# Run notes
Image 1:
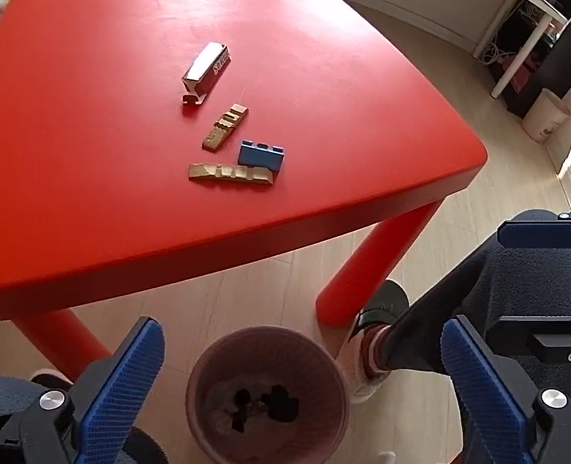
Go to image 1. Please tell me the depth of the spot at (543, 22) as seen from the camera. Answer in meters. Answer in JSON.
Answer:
{"answer_m": 1.165}
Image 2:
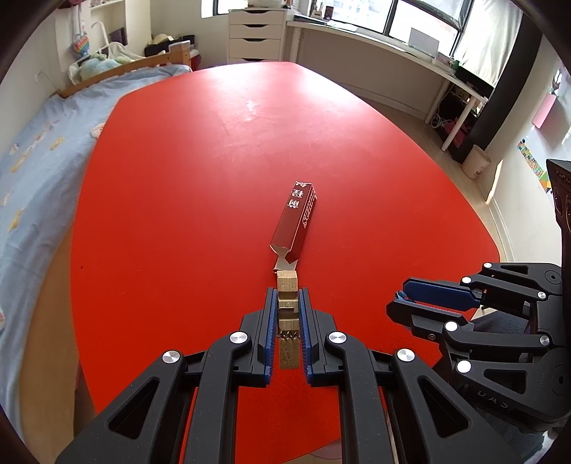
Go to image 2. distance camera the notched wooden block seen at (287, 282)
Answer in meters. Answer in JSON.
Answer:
{"answer_m": 0.124}
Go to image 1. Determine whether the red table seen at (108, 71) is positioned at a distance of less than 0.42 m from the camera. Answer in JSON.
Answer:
{"answer": true}
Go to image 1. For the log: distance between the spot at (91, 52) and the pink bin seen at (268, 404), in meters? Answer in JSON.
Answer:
{"answer_m": 0.574}
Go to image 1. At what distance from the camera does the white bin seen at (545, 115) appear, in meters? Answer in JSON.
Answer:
{"answer_m": 1.367}
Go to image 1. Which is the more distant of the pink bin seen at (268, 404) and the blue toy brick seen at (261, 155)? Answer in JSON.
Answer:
{"answer": "pink bin"}
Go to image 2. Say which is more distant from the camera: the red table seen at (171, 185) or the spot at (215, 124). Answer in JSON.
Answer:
{"answer": "spot at (215, 124)"}
